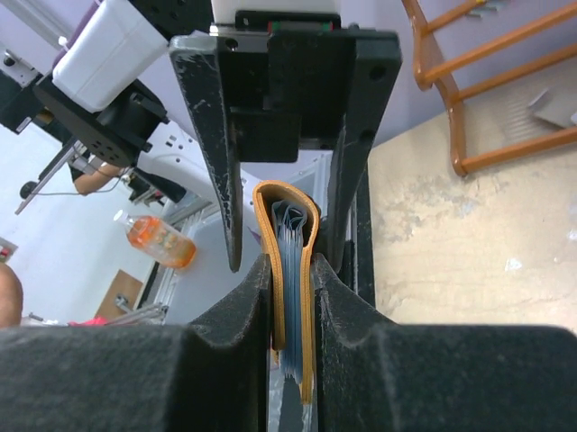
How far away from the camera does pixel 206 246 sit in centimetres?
91.7

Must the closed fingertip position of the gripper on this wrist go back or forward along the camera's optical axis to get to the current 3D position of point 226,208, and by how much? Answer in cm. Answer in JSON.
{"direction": "forward", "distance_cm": 4.3}

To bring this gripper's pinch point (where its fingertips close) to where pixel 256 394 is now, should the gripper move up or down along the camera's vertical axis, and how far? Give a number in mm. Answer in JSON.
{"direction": "down", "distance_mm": 19}

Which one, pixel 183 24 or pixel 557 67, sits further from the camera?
pixel 557 67

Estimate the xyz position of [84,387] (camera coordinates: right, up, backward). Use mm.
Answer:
(-18, -15, -31)

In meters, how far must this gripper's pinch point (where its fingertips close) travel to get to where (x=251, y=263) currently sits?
0.599

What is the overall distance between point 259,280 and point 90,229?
300.3 cm

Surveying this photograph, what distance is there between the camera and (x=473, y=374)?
0.031m

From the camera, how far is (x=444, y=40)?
20.78 inches

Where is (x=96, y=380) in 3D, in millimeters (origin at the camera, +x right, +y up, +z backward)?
(-18, -14, -31)

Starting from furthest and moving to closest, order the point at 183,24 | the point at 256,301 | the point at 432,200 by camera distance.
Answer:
the point at 432,200 → the point at 183,24 → the point at 256,301

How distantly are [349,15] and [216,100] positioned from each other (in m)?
0.514

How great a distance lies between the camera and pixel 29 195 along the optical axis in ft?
3.619

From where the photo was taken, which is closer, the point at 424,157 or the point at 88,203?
the point at 424,157

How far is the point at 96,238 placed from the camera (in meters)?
2.698

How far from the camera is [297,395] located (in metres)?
0.487

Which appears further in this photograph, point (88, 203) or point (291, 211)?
point (88, 203)

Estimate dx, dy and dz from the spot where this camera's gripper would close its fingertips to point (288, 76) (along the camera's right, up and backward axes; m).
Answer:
(-0.002, 0.088, -0.025)

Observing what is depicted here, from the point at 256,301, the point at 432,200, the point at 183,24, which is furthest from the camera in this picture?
the point at 432,200

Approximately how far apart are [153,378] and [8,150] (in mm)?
3159

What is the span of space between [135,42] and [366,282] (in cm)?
42.0

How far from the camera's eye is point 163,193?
1370 millimetres

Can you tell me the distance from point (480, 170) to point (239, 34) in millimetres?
461

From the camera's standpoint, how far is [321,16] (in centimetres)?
16.2

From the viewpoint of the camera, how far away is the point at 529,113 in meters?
0.508

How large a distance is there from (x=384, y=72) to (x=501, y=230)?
368mm

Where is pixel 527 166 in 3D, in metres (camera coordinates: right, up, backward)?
(0.313, 0.073, -0.469)
